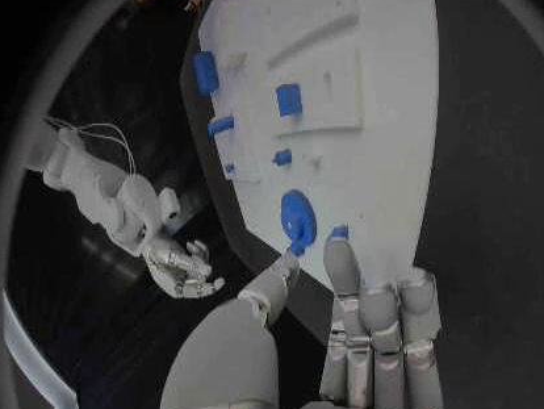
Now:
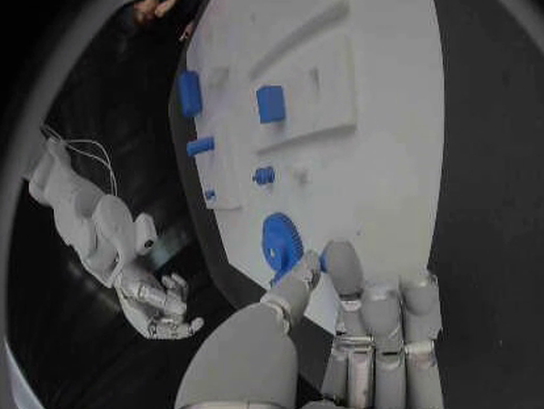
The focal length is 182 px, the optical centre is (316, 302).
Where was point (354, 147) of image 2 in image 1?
[360, 144]
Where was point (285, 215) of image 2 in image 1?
[302, 193]
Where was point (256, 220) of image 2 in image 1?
[275, 194]
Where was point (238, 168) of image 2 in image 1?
[257, 148]
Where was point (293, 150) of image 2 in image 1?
[309, 139]
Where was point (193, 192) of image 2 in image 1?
[212, 164]
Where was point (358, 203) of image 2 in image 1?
[363, 191]
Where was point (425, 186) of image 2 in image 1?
[418, 184]
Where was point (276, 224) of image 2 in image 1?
[293, 200]
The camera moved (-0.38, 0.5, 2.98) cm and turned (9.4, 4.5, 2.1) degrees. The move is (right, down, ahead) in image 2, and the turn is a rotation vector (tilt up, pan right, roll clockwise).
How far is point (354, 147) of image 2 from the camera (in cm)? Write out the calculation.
Match in image 1: (360, 144)
Lens distortion: too large to triangulate
Estimated depth ≈ 10.0 cm
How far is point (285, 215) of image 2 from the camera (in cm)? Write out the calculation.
Match in image 1: (302, 193)
Lens distortion: too large to triangulate
Estimated depth ≈ 17.3 cm
